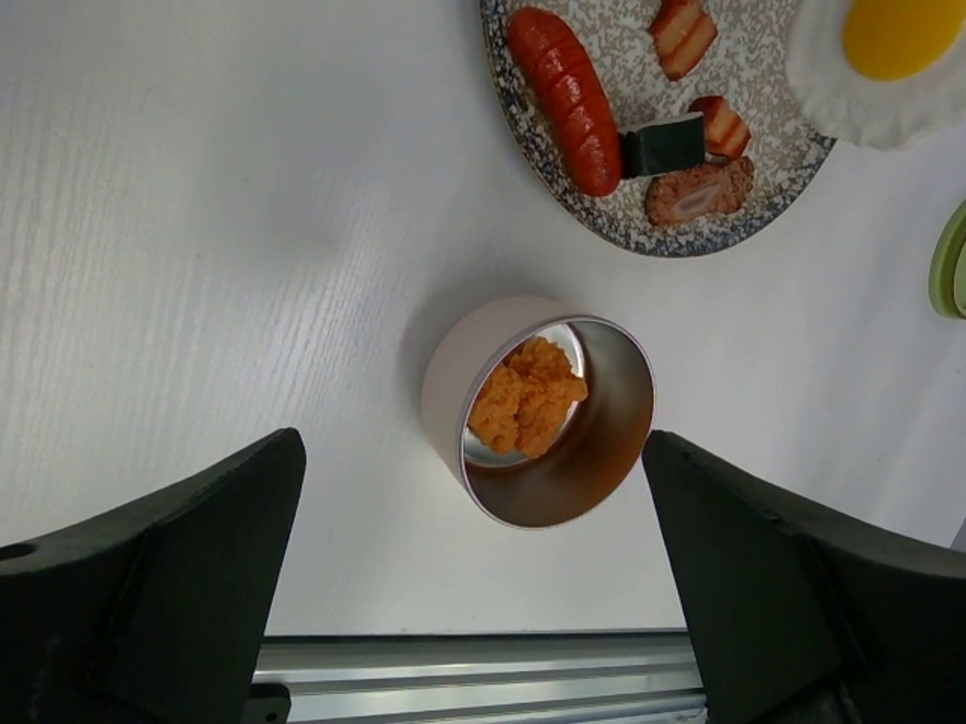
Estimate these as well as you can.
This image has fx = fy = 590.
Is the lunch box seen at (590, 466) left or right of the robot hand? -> right
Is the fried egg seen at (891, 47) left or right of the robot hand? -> right
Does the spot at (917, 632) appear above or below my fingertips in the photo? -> below
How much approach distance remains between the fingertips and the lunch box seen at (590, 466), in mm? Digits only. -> 94
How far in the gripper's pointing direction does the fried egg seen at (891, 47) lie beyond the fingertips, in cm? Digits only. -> 14.5
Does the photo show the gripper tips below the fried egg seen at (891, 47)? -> yes
